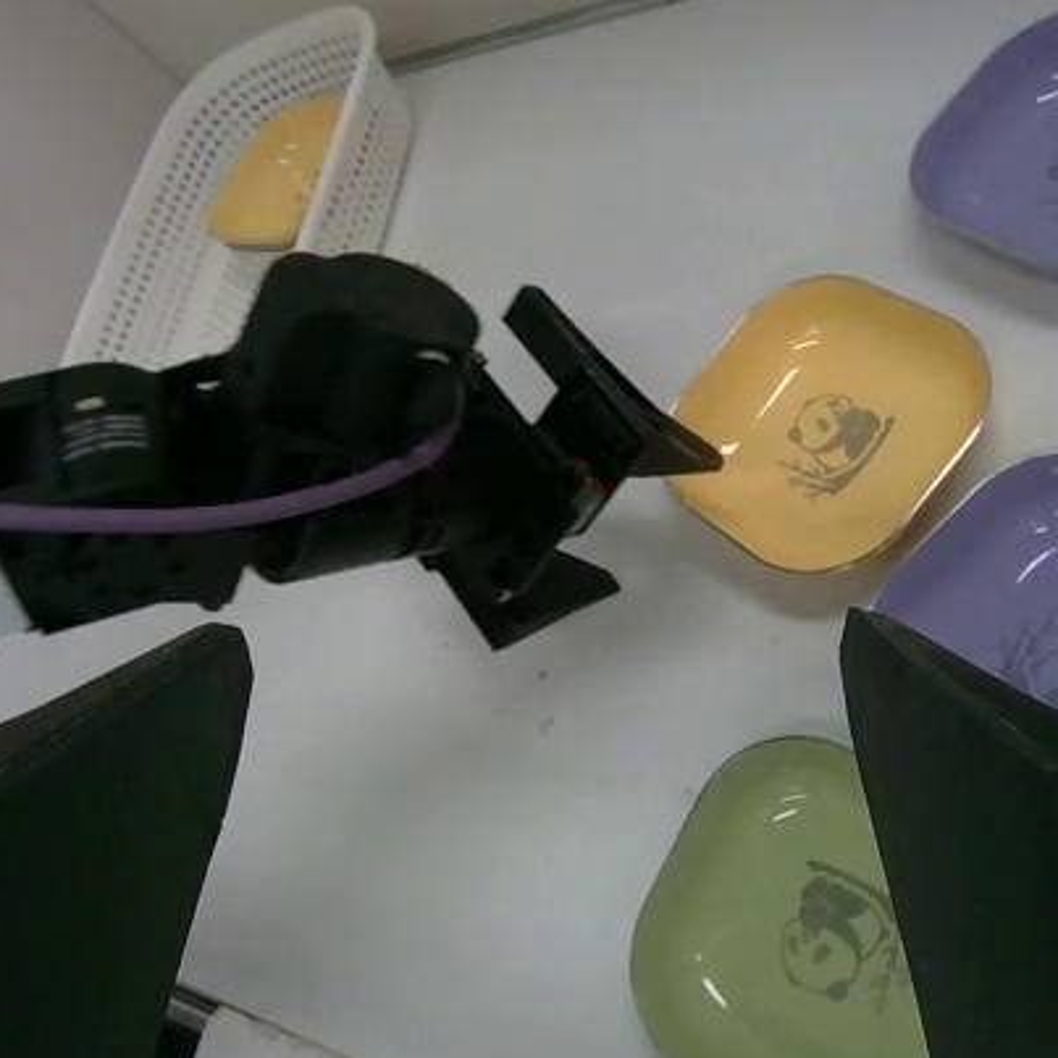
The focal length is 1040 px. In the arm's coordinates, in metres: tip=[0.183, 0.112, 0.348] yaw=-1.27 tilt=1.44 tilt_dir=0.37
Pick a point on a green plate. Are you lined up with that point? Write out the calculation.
Green plate: at (815, 933)
Where the gripper would land, going straight down: (994, 939)
Offset right in the image ≈ -0.068 m
Offset up in the image ≈ 0.007 m
Image right, in the arm's axes = (cos(yaw), sin(yaw)) = (cos(-1.27), sin(-1.27)) = (0.296, -0.955)
Image up, in the arm's axes = (-sin(yaw), cos(yaw)) = (0.955, 0.296)
Move = offset right * image right + offset up * image up = -0.068 * (0.296, -0.955) + 0.007 * (0.955, 0.296) = (-0.013, 0.067) m
New position = tip + move = (0.183, 0.112) + (-0.013, 0.067) = (0.170, 0.179) m
Distance to move = sqrt((-0.013)^2 + 0.067^2) = 0.068 m
Lined up (within 0.02 m)? 0.068 >= 0.02, so no
